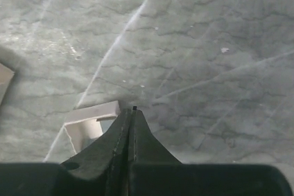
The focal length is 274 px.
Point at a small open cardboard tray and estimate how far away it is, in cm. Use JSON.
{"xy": [93, 112], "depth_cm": 15.3}
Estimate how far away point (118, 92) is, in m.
0.15
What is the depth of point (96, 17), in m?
0.14
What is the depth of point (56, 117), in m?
0.16
